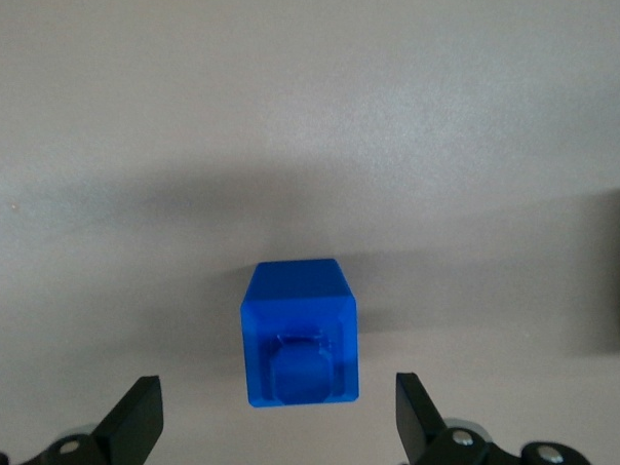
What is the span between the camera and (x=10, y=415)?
0.237 meters

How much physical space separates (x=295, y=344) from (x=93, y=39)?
18.4 centimetres

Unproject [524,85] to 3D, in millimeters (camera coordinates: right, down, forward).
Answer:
(110, -76, 203)

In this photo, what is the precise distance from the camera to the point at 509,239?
0.217 meters

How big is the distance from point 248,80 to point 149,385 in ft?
0.495

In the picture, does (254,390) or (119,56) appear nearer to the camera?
(254,390)

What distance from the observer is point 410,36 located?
0.200 m

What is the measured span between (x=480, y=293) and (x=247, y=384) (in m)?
0.140

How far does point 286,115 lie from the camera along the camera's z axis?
0.207 m

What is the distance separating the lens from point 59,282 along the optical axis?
22.4 cm

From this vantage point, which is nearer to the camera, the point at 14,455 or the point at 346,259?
the point at 346,259

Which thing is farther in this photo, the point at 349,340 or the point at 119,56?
the point at 119,56

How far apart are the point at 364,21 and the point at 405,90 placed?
4.0cm

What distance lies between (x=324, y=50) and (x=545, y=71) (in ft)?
0.372

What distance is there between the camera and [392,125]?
0.207m

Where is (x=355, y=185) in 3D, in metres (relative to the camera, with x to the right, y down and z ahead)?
(0.024, -0.025, 0.213)

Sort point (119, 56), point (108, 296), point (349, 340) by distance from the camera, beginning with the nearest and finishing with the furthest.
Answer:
point (349, 340) → point (119, 56) → point (108, 296)

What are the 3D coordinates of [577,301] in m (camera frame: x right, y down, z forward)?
(0.151, 0.039, 0.222)

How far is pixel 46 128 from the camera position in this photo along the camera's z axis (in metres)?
0.209

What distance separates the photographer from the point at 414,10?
0.198 m

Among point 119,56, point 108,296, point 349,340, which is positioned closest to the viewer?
point 349,340

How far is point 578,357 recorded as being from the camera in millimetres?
227

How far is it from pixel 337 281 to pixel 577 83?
162 mm
